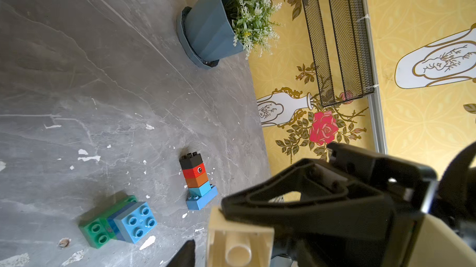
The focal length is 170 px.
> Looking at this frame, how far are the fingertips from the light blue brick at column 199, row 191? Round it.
~11 in
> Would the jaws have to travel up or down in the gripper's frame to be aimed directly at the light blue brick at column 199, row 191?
down
